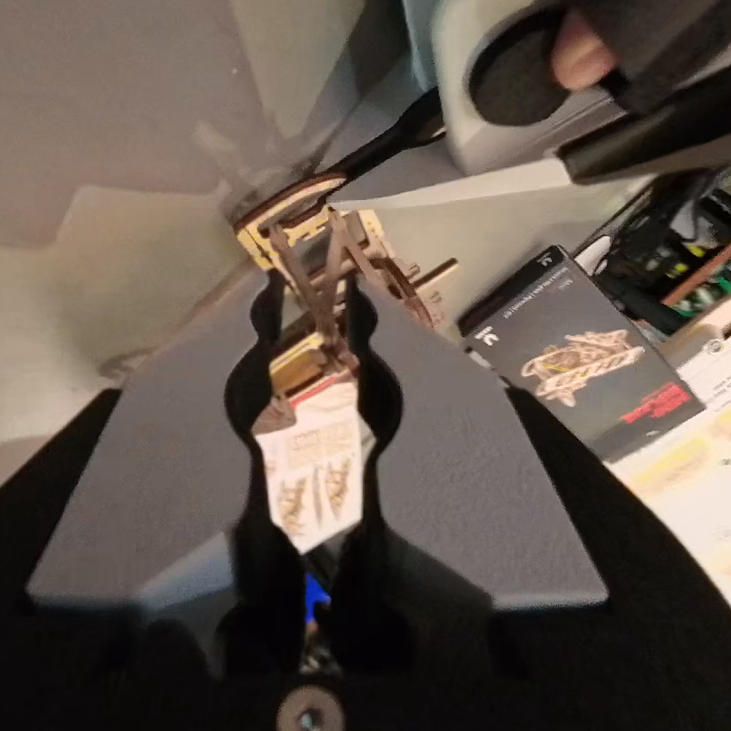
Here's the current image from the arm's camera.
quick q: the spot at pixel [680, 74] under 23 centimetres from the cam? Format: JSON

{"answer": true}

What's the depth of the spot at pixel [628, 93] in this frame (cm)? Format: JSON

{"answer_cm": 10.7}

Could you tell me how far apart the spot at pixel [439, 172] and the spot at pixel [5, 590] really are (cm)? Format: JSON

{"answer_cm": 12.7}

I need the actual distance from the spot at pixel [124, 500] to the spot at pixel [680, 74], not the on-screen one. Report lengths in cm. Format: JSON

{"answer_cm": 12.0}

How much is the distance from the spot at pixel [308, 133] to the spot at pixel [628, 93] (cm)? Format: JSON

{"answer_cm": 8.4}

